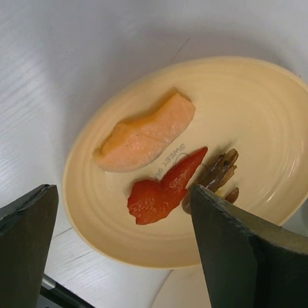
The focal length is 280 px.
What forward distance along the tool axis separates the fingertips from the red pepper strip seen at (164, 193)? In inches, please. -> I'd say 1.7 inches.
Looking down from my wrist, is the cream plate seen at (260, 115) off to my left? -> No.
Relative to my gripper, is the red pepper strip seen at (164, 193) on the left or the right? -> That's right.
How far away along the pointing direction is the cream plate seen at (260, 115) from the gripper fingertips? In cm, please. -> About 7.5 centimetres, forward only.
